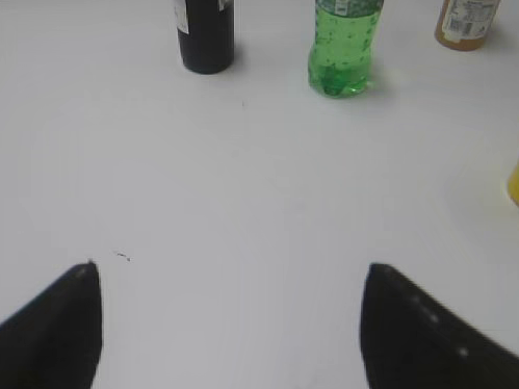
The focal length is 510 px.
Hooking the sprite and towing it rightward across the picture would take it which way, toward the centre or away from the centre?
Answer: away from the centre
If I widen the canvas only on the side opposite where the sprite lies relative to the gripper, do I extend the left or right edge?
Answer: left
